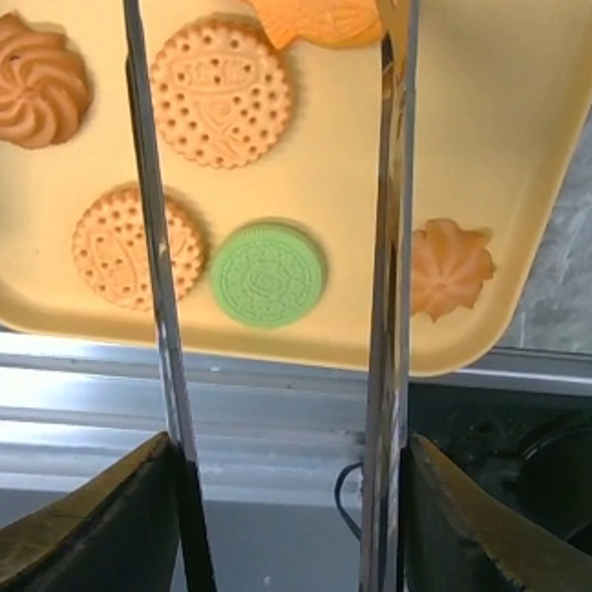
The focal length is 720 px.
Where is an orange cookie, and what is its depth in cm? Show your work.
Position in the image: (222, 94)
Opposite edges: (213, 18), (230, 167)
Span in pixels = sqrt((230 - 213)**2 + (167 - 18)**2) = 150 px
Real span ~ 4.8 cm
Distance from the camera = focal length * real span / span in pixels = 720 * 4.8 / 150 = 23.0 cm
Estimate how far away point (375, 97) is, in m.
0.252
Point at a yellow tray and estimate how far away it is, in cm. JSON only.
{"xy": [523, 2], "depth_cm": 23.7}
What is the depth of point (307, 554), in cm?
38.2
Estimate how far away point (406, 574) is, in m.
0.132
